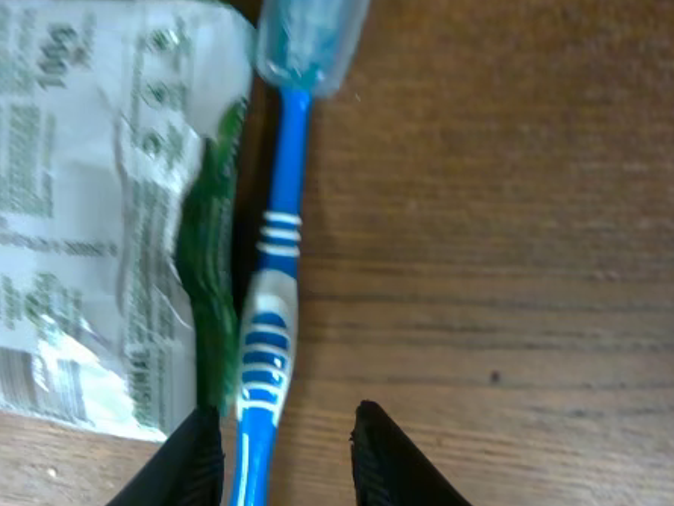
Is point (171, 197) nearer the camera than point (500, 437) is? Yep.
Point (106, 412) is it farther from camera than point (627, 438)? Nope.
Is it more than 60 mm from the camera to point (606, 476)? Yep.
I want to know how far point (79, 144) is from the camera. Reply in plain English. About 83 mm from the camera.
Range to point (191, 144)? Reply in plain English. Depth: 86 mm.
I'm wondering how far point (627, 438) is from point (171, 197). Reply in plain English. Looks like 117 mm.
